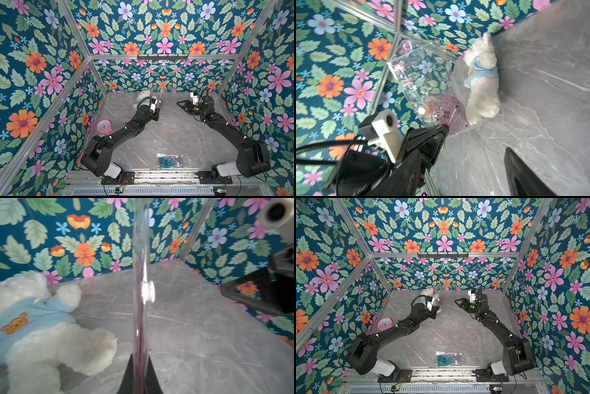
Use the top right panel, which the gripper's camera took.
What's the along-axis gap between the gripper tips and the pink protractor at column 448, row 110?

The remaining forward travel before the fingers are even with the pink protractor at column 448, row 110 is 115 millimetres.

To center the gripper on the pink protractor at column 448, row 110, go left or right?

Measured against the claw, the pink protractor at column 448, row 110 lies left.

